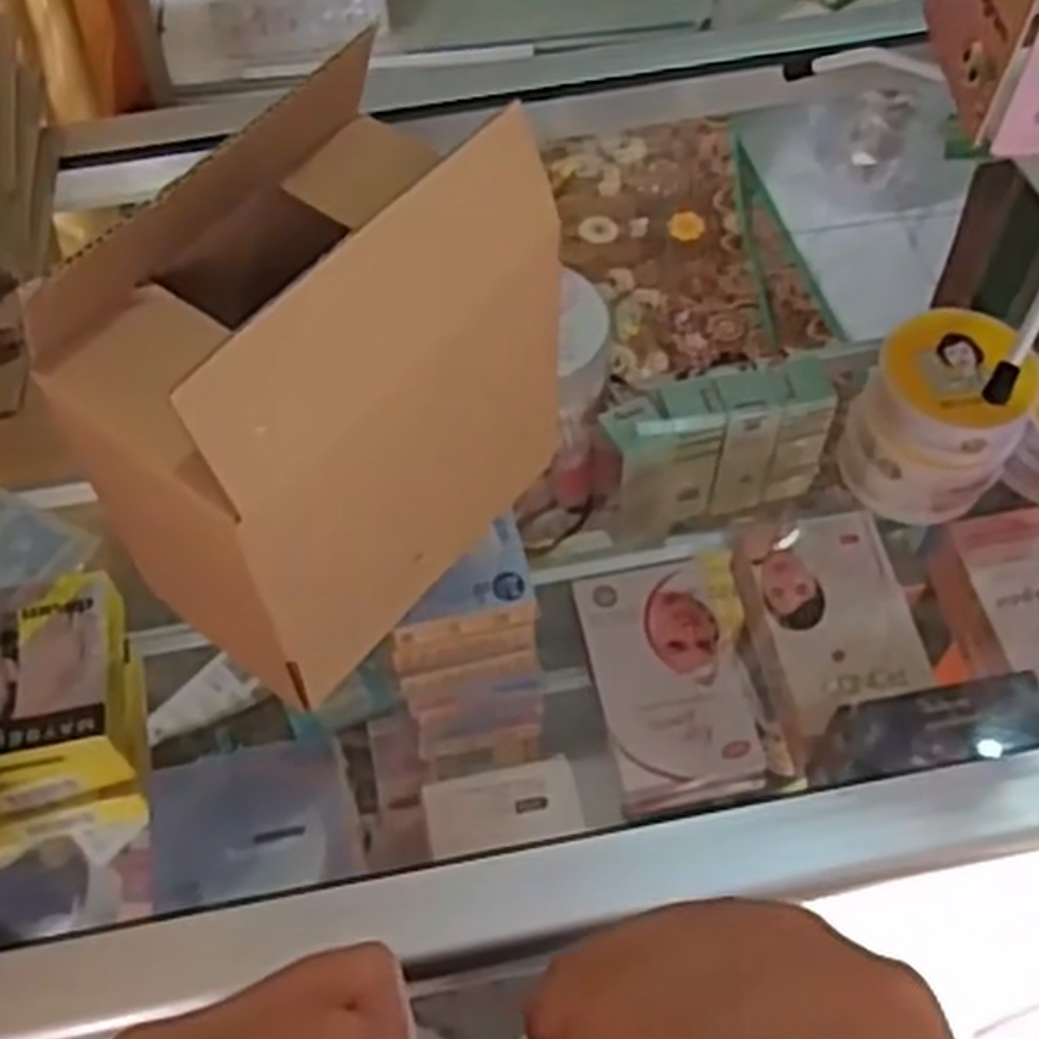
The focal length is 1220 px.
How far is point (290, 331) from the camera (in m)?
0.328
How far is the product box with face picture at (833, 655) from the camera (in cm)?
62.9
